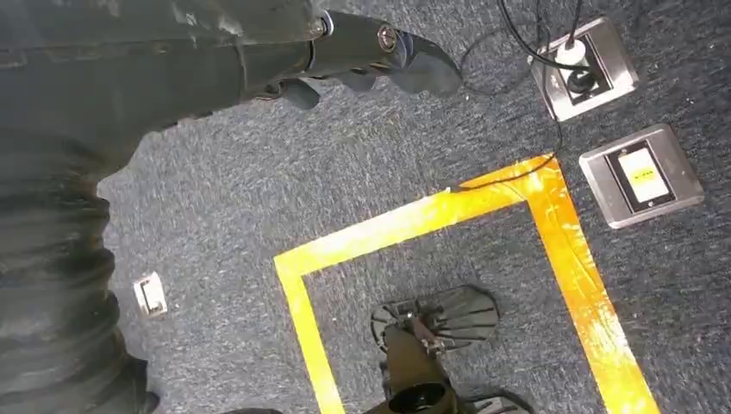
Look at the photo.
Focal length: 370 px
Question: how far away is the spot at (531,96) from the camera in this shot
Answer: 0.579 meters.

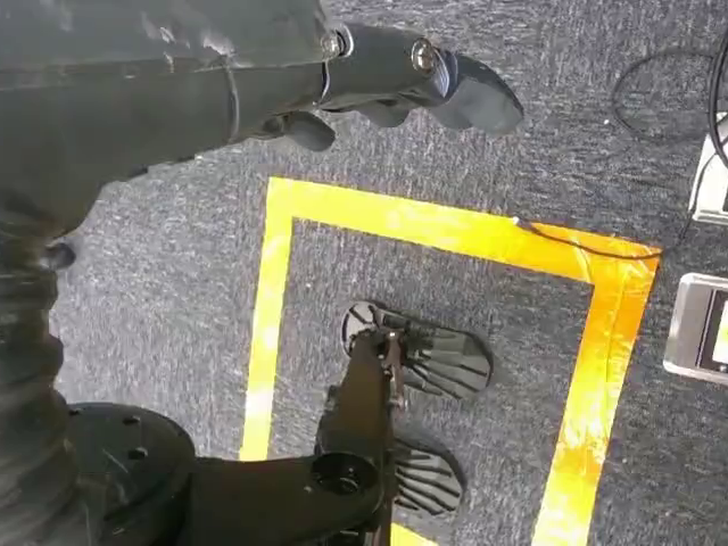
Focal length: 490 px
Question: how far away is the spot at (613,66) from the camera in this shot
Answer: 0.538 meters.

